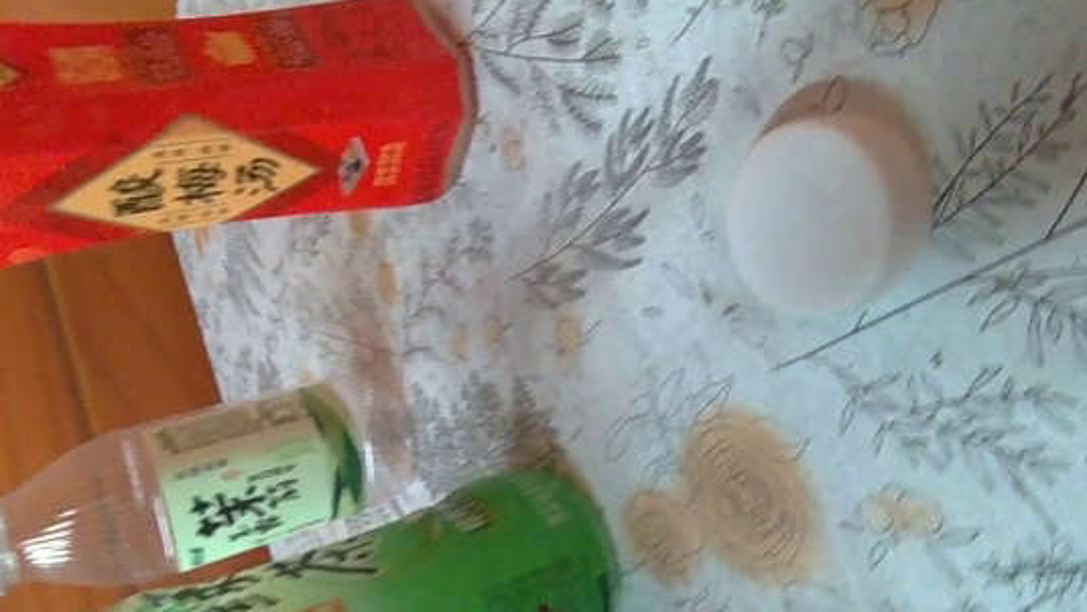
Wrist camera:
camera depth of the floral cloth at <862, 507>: 17.2 cm
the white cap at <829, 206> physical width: 3.9 cm
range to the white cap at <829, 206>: 14.9 cm
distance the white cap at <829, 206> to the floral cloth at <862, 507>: 6.7 cm
